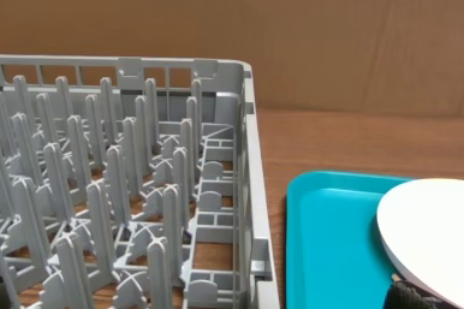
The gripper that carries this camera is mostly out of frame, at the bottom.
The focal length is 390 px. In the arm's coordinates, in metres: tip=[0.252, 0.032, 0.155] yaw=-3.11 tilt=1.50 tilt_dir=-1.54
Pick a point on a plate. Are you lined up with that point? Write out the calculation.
Plate: pixel (463, 247)
Spot straight below the gripper: below the picture
Gap right in the picture ~ 0.234 m
Gap up in the picture ~ 0.189 m
Picture right, in the arm's axes = (cos(yaw), sin(yaw)) = (cos(-3.11), sin(-3.11)) = (-1.000, -0.032)
Picture up, in the arm's axes = (-sin(yaw), cos(yaw)) = (0.032, -1.000)
Move = gap right * picture right + gap up * picture up = 0.234 * (-1.000, -0.032) + 0.189 * (0.032, -1.000) = (-0.228, -0.196) m
Target = tip + move = (0.252, 0.032) + (-0.228, -0.196) = (0.024, -0.164) m
Distance to move = sqrt((-0.228)**2 + (-0.196)**2) = 0.301 m
Lined up (within 0.02 m)? 0.301 >= 0.02, so no
